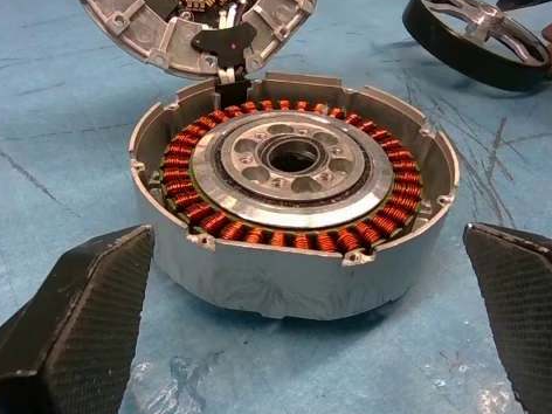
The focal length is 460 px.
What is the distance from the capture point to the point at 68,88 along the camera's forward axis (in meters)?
0.228

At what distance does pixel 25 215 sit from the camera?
0.519 ft

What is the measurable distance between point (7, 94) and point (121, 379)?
18.8cm

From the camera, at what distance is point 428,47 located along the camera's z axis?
24.4cm

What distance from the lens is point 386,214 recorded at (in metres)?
0.133

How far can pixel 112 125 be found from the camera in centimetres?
20.5

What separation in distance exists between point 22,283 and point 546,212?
18.5cm

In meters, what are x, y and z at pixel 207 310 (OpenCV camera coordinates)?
(-0.020, 0.030, 0.135)

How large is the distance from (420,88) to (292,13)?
100 mm

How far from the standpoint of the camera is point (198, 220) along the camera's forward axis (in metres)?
0.127

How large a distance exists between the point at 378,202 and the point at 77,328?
0.090 m

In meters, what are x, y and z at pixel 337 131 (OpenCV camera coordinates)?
(0.021, -0.025, 0.156)

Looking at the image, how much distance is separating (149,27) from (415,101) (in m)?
0.140

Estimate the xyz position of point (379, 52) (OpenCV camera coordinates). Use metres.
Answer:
(0.064, -0.095, 0.282)

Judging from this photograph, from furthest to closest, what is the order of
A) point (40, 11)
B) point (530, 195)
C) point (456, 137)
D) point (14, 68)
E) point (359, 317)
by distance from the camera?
point (40, 11), point (14, 68), point (456, 137), point (530, 195), point (359, 317)

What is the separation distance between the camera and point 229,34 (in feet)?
0.548

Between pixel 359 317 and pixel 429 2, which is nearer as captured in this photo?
pixel 359 317

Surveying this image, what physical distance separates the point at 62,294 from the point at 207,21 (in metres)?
0.130

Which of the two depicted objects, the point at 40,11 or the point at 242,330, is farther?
the point at 40,11

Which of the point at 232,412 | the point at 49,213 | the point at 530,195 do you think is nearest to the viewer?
the point at 232,412

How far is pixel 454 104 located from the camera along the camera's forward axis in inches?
9.27

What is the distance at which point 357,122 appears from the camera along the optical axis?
16.5 cm
